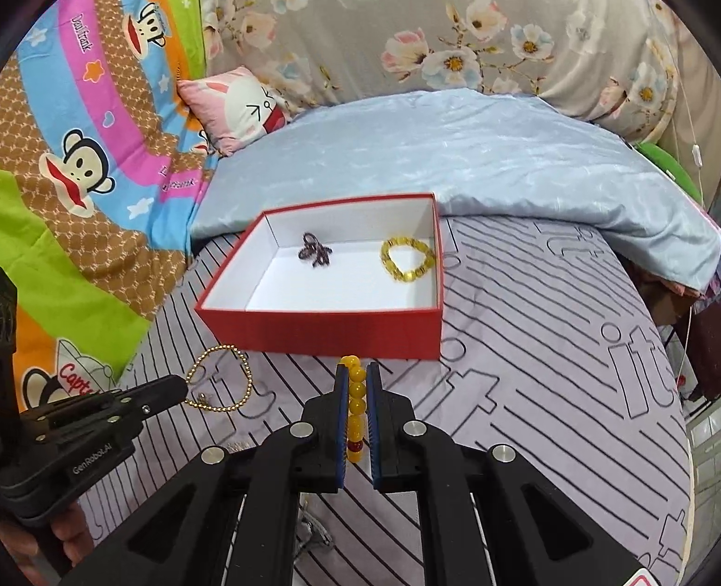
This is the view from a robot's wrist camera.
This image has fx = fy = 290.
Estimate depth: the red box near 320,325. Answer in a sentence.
I'd estimate 8.8 inches.
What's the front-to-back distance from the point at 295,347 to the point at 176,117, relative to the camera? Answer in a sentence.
The point at 176,117 is farther by 14.9 inches.
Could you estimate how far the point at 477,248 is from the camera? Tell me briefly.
Around 12.8 inches.
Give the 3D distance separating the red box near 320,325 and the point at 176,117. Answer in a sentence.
My estimate is 35.2 inches.
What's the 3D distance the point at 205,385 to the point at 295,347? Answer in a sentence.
The distance is about 4.5 inches.
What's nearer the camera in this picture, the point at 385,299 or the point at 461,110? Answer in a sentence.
The point at 385,299 is nearer the lens.
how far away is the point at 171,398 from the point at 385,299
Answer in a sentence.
They're about 8.6 inches apart.
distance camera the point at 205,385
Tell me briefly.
Approximately 10.3 inches.
